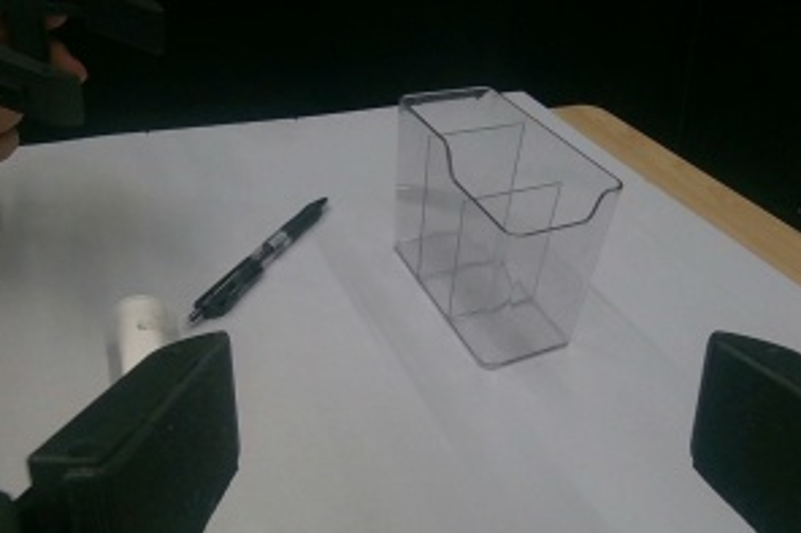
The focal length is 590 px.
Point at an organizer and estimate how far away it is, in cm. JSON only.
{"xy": [504, 196], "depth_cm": 30.3}
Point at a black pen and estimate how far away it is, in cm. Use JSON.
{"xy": [223, 296], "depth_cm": 33.9}
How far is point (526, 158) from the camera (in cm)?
33.0
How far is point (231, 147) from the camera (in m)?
0.494
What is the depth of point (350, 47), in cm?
93.5
